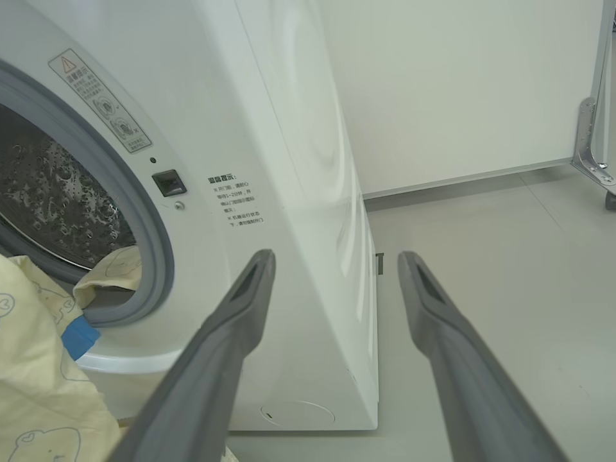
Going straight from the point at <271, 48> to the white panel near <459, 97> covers 59 cm.
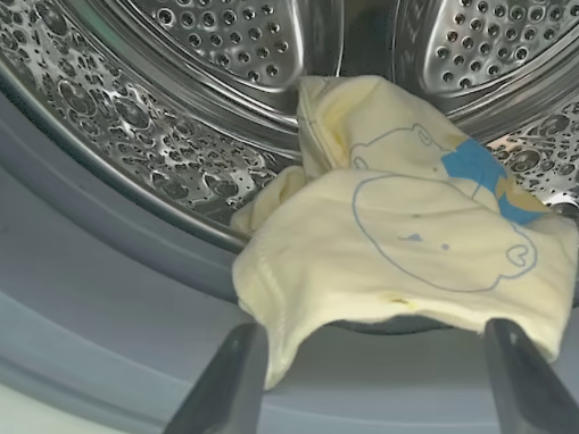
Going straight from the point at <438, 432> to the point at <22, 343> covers 11 cm.
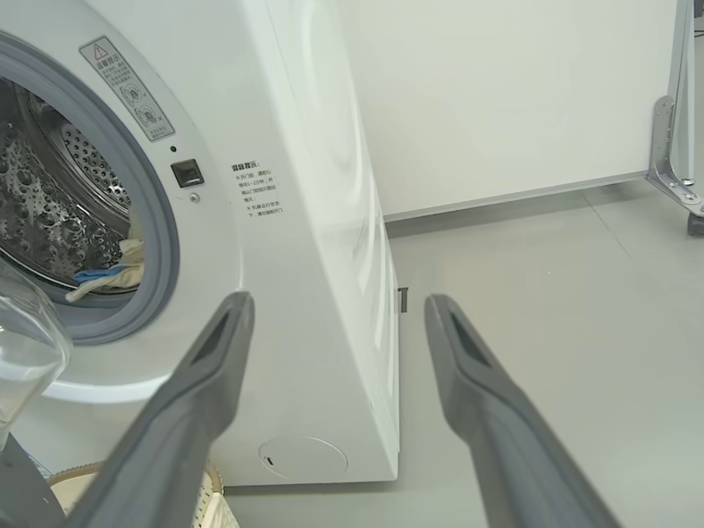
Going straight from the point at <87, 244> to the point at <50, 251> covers 5 cm.
